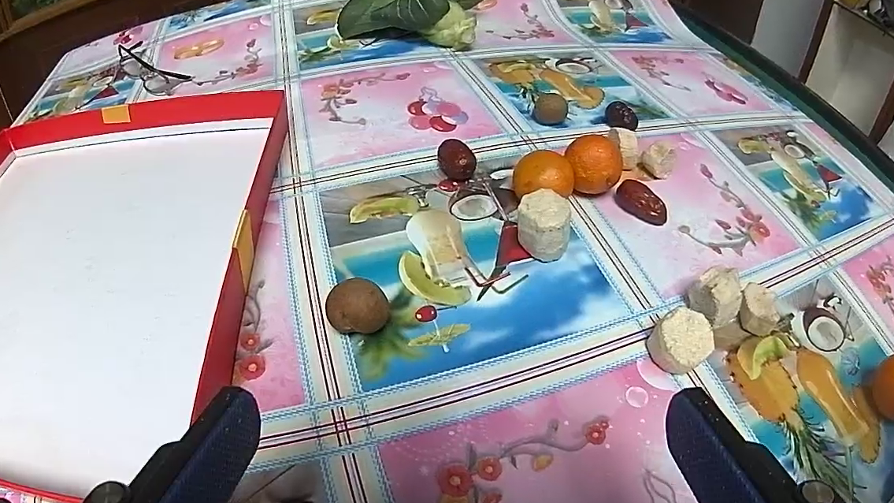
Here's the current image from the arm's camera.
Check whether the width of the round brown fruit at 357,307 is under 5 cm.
Yes
